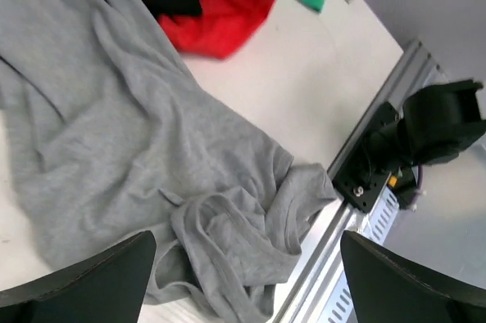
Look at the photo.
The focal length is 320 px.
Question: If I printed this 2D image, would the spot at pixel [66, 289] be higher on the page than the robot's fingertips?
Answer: no

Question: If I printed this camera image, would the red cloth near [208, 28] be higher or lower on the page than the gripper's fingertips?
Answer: higher

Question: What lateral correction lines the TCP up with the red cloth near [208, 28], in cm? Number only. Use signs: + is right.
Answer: -4.7

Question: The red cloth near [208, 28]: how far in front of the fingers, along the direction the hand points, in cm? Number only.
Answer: 30.7

